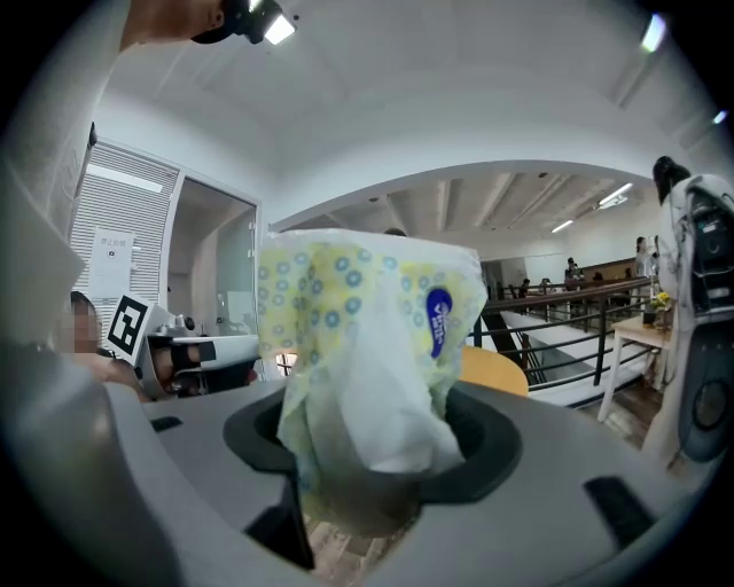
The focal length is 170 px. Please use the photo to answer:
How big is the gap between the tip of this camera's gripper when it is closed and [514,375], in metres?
0.77

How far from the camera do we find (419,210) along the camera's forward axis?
14.398ft

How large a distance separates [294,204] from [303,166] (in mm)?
527

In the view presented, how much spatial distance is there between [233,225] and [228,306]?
0.98 meters

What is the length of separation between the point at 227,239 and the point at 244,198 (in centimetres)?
56.2

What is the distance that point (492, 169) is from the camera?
1.06m

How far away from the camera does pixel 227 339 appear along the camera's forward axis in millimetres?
138

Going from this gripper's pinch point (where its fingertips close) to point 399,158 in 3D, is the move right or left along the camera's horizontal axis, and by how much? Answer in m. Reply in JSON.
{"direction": "right", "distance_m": 0.291}

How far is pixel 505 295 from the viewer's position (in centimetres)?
470.8

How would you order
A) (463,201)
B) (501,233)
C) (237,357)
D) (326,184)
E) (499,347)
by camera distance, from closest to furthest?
(237,357) → (326,184) → (499,347) → (463,201) → (501,233)

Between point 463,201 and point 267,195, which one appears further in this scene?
point 463,201

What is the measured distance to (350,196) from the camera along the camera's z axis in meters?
1.48

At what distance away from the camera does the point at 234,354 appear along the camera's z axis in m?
0.14

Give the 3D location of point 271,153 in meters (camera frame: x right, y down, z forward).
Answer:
(-1.304, -1.875, 1.791)

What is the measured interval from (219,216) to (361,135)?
70.81 inches

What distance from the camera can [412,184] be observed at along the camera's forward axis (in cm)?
133.7

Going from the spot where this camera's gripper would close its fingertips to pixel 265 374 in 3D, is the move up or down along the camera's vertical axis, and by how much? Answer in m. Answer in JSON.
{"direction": "down", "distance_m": 0.803}

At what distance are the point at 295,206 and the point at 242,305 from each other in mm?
1200

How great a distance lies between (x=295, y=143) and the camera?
5.885 feet

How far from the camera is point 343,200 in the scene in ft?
4.98

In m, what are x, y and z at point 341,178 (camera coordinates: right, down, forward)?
(-0.251, -1.089, 1.485)

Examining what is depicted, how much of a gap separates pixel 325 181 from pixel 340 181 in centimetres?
18.9

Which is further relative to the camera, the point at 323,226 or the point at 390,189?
the point at 323,226

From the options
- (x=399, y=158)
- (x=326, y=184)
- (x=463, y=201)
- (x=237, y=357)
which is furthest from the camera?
(x=463, y=201)

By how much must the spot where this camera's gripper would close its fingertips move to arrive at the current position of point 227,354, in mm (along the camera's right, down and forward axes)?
(-128, 9, 28)

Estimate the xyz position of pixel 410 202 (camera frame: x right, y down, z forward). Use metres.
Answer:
(1.084, -2.243, 4.022)
